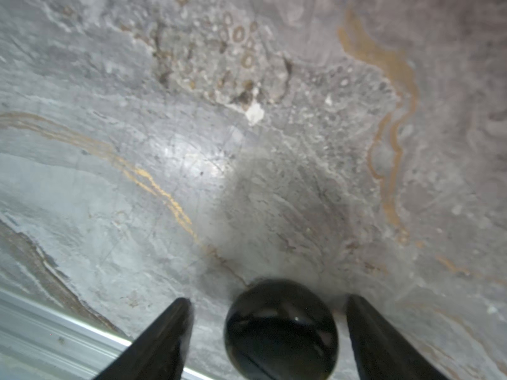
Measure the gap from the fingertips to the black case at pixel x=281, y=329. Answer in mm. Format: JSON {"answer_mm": 10}
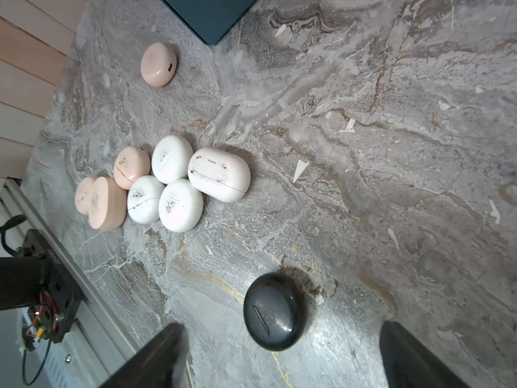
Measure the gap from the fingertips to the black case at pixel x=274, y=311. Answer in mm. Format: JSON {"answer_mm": 68}
